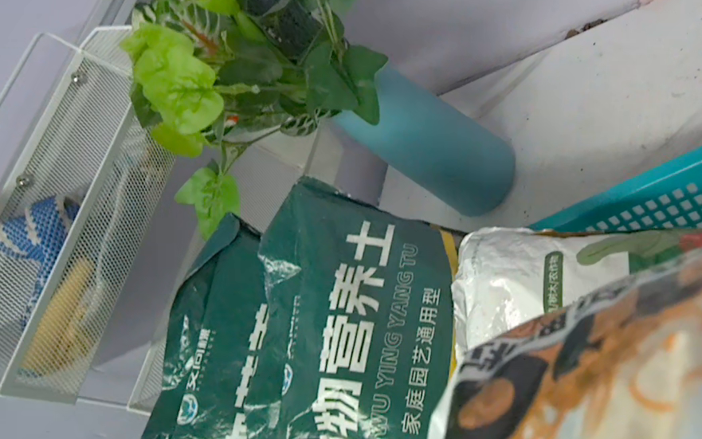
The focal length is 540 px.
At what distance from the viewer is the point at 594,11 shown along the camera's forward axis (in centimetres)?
57.9

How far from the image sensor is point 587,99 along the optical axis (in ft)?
1.843

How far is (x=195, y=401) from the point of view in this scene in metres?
0.418

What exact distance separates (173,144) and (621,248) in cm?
35.9

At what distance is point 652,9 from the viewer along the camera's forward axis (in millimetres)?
529

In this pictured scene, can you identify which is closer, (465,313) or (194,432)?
(465,313)

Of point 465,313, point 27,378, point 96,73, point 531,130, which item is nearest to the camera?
point 465,313

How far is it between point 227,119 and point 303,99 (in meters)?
0.071

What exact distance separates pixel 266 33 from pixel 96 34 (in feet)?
0.785

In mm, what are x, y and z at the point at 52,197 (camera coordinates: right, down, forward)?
(-259, -18, 587)

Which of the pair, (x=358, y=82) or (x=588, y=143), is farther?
(x=588, y=143)

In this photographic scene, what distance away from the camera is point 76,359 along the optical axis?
537 mm

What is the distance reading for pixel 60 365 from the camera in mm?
530

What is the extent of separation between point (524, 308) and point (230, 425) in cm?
22.5

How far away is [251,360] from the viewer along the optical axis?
0.422 m

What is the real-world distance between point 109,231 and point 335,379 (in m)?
0.287

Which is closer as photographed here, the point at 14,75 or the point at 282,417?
the point at 282,417

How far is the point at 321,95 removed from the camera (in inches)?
17.05

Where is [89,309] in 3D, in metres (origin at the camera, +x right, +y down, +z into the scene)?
(-0.212, 0.073, 0.539)

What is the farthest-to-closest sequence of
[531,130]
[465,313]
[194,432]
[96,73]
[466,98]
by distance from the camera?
[466,98], [96,73], [531,130], [194,432], [465,313]

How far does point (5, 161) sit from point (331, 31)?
362 millimetres

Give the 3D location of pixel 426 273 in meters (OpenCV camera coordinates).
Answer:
(0.054, 0.035, 0.370)

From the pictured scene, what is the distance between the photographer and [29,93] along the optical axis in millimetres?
651
